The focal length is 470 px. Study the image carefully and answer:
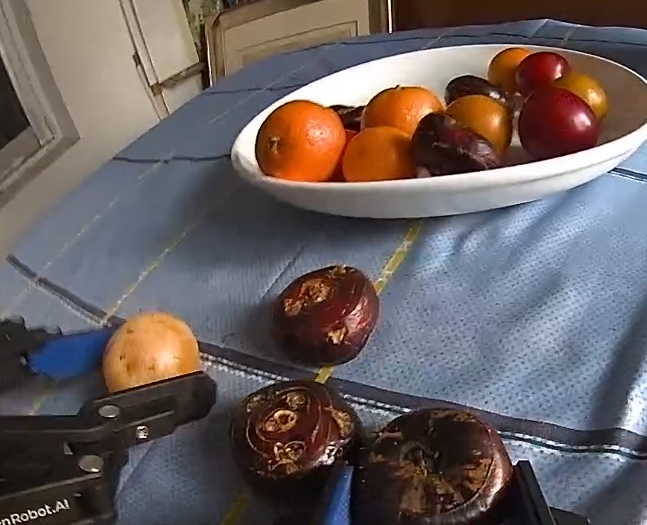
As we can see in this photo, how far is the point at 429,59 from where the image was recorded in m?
0.366

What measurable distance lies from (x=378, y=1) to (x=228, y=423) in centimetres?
121.2

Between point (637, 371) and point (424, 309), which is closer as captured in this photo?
point (637, 371)

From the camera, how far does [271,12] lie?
4.232 feet

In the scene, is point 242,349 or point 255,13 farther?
point 255,13

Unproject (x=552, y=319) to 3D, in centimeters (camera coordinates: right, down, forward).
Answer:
(8.0, 1.8, 15.2)

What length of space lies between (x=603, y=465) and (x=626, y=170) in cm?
17.7

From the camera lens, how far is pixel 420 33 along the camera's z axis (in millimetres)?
592

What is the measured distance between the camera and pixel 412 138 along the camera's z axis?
200mm

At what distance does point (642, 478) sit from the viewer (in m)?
0.095

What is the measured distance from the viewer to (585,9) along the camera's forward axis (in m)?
0.882

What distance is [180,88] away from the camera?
1.474 metres

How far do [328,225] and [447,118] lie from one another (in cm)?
8.6

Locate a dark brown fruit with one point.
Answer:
(435, 477)

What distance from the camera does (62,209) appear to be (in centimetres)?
46.3

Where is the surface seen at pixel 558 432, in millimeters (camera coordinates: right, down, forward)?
(68, 49, 119)

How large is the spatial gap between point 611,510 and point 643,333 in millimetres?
69

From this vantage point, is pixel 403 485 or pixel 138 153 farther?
pixel 138 153
